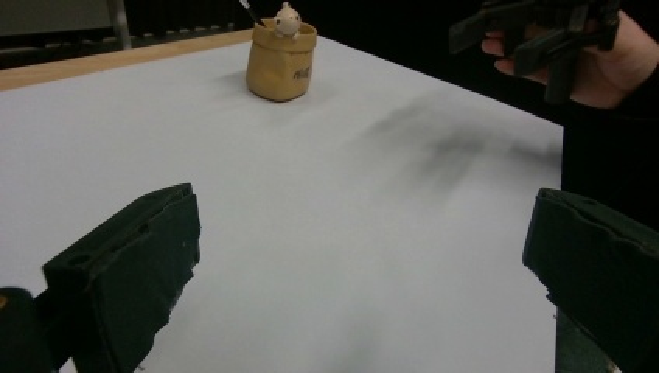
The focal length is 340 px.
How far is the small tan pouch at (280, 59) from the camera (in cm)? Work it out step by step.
Real size ≈ 7.3 cm
Opposite edges: (274, 100), (284, 36)
Apparent size = √((284 − 274)² + (100 − 36)²) = 65 px
Distance from the camera = focal length × real size ÷ apparent size = 340 × 7.3 ÷ 65 = 38.2 cm
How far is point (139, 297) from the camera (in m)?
0.064
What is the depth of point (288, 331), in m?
0.189
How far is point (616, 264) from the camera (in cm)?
6.4
